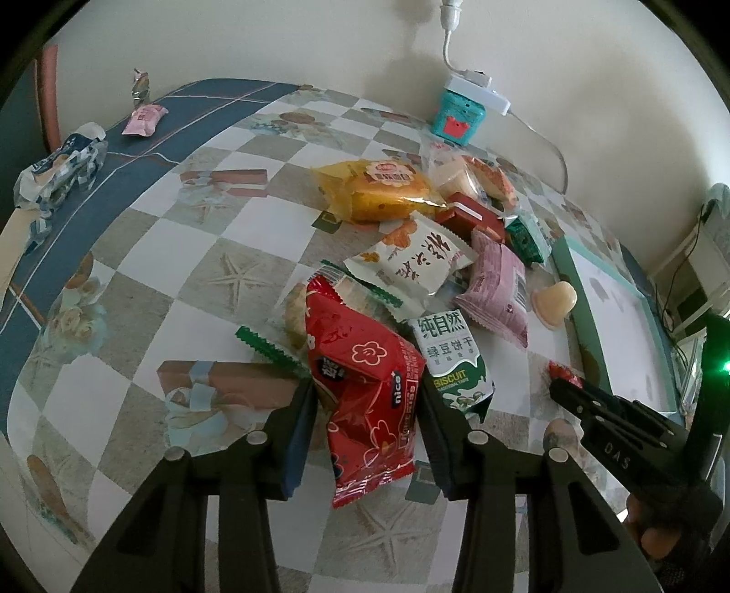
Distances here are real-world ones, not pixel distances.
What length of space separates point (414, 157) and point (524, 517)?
0.41 meters

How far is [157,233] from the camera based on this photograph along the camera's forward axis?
17.3cm

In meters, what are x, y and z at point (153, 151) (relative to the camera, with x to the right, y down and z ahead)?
(-0.255, -0.196, 0.223)

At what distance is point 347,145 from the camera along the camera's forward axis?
0.996 ft

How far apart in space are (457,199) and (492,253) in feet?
0.25

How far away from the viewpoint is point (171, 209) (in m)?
0.19

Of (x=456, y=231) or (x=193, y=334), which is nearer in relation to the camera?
(x=193, y=334)

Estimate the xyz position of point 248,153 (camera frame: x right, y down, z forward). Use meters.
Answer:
(-0.127, -0.176, 0.251)

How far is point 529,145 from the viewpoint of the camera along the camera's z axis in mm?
424

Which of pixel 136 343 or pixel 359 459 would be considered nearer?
pixel 359 459

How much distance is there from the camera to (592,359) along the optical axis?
0.683 ft

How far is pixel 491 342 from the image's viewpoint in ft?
0.66

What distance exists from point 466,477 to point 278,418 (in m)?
0.06

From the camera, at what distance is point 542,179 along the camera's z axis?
18.63 inches

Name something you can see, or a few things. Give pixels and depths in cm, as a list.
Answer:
- crinkled red snack bag [365, 383]: 9.8 cm
- tabletop [151, 256]: 16.2 cm

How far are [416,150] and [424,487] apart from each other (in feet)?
1.31

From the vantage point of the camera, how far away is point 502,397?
180 millimetres

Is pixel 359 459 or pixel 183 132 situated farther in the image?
pixel 183 132
